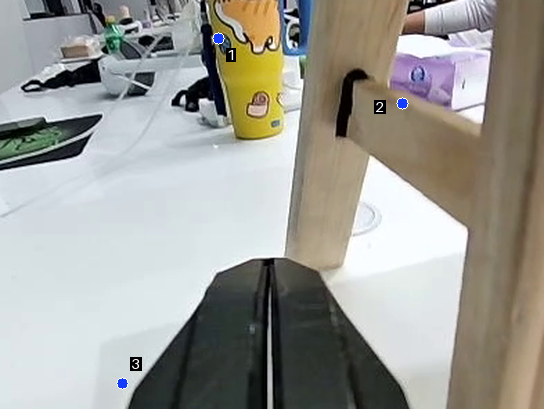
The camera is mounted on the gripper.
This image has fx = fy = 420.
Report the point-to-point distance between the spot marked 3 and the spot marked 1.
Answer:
42.6 centimeters.
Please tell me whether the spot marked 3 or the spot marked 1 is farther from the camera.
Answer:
The spot marked 1.
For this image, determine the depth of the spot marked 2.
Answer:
14.1 centimeters.
